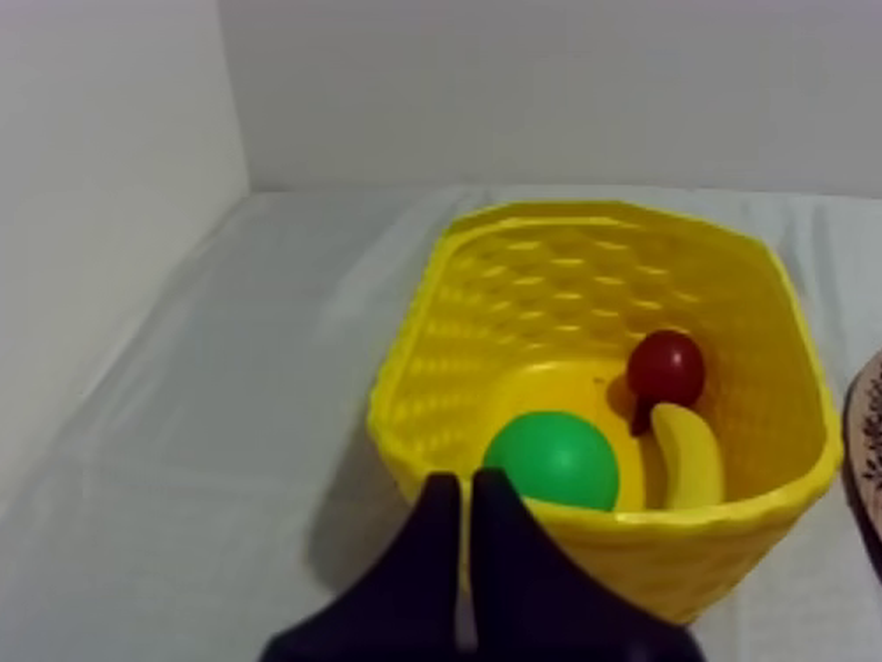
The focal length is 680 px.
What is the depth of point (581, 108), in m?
0.619
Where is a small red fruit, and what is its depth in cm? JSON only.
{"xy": [666, 367], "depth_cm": 37.5}
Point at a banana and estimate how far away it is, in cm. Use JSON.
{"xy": [689, 456], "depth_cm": 33.6}
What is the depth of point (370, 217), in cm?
64.8
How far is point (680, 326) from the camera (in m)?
0.401
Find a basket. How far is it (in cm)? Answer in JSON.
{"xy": [615, 220], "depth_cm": 39.1}
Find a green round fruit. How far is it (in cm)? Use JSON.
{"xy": [557, 460], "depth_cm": 30.8}
